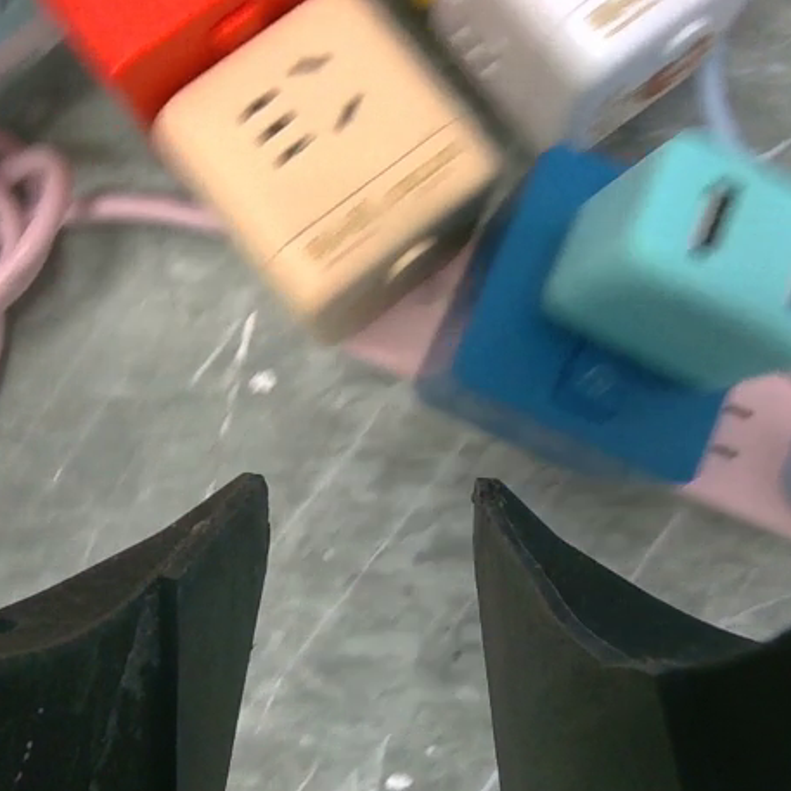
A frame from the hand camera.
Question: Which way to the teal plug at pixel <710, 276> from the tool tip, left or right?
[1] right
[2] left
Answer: [1] right

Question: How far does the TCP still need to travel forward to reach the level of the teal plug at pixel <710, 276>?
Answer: 0.007 meters

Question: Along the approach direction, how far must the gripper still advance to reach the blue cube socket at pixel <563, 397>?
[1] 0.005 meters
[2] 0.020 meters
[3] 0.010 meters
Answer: [2] 0.020 meters

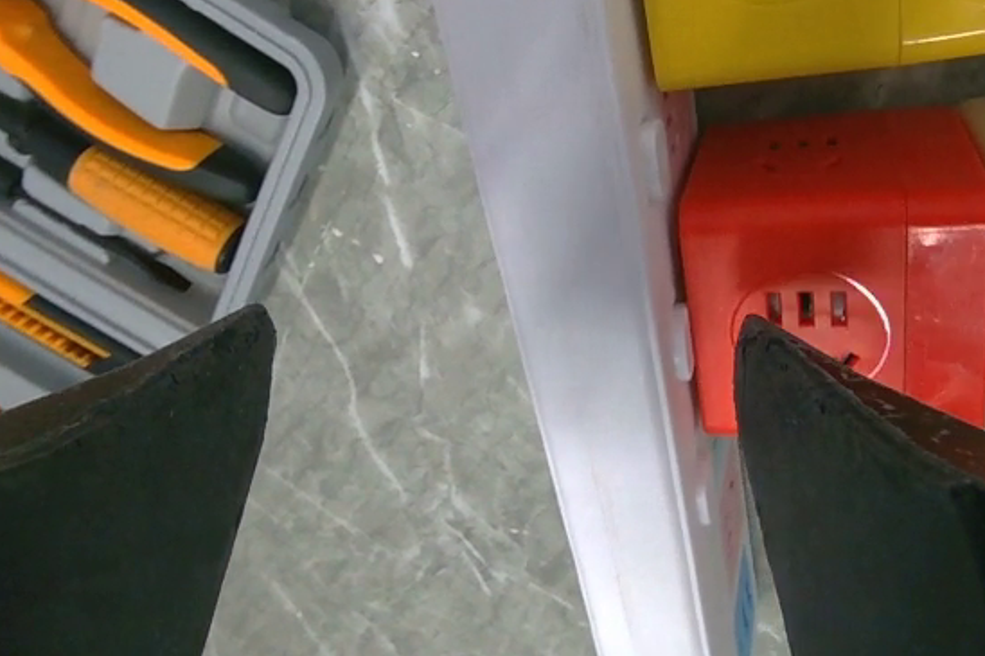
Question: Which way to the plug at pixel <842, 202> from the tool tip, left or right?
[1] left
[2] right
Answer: [2] right

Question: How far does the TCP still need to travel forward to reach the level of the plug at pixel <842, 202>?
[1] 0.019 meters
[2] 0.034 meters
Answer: [1] 0.019 meters

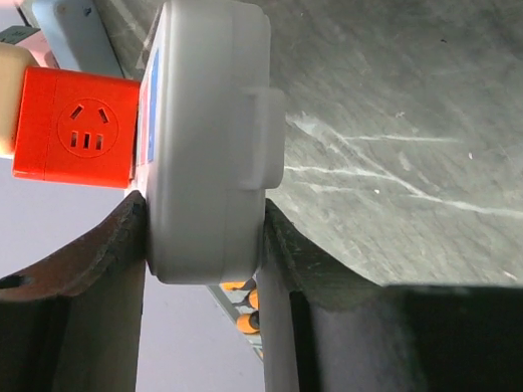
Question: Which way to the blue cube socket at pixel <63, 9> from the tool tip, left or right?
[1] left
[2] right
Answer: [1] left

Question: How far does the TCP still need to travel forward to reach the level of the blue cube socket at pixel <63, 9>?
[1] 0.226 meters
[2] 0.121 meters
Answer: [1] 0.226 meters

